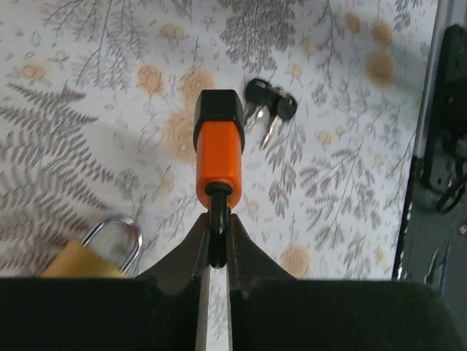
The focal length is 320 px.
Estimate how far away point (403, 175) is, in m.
0.329
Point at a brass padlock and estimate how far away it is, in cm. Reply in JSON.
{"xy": [79, 262], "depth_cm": 20.4}
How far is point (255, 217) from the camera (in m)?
0.268
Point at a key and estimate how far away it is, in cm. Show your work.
Position in the image: (285, 105)
Opposite edges: (266, 146), (291, 96)
Size in pixels = √((291 - 266)² + (146 - 96)²) = 56 px
Real size ≈ 5.0 cm
Distance from the camera = focal length × real size / size in pixels = 320 × 5.0 / 56 = 28.6 cm
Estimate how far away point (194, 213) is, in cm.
25.0
